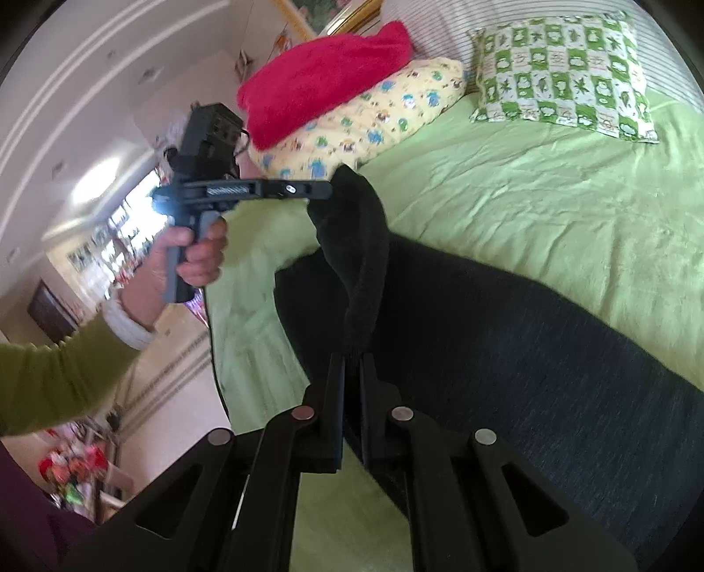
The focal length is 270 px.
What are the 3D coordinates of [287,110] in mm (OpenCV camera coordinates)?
(-125, -360, 445)

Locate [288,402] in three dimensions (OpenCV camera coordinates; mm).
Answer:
(-52, 96, 214)

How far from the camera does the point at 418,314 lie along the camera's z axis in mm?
186

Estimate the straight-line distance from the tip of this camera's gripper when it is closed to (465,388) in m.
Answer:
0.068

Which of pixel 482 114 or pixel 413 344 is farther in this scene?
pixel 482 114

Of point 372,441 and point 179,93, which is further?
point 179,93

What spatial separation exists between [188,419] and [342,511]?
6.423ft

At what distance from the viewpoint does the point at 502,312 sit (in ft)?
0.507

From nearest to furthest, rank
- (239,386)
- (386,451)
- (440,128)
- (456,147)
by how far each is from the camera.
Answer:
1. (386,451)
2. (239,386)
3. (456,147)
4. (440,128)

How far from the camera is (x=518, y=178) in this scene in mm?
260

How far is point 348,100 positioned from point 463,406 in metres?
0.593

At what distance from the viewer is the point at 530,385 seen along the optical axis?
0.119 metres

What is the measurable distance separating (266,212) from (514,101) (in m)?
0.545

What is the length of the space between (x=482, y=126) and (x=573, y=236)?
0.332 m

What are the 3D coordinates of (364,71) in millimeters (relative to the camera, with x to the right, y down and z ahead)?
(31, -477, 446)

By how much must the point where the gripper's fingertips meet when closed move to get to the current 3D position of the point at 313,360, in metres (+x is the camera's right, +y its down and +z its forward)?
(-0.029, 0.017, 0.073)

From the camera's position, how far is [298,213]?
19.28 inches

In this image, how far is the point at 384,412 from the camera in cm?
8.3

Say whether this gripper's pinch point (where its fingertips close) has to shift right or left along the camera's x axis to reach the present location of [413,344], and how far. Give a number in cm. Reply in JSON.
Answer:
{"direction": "right", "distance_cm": 4.1}

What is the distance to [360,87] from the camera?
0.465 m

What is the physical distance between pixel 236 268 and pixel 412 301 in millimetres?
364

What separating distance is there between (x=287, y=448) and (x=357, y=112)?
591 millimetres

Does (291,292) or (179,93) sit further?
(179,93)

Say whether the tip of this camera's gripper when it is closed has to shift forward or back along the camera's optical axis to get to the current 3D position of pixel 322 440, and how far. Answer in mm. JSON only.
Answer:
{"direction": "back", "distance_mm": 57}

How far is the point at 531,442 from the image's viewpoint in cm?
10.0

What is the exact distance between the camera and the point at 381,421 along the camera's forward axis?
0.258ft

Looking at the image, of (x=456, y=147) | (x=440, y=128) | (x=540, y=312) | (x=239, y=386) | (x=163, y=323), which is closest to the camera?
(x=540, y=312)
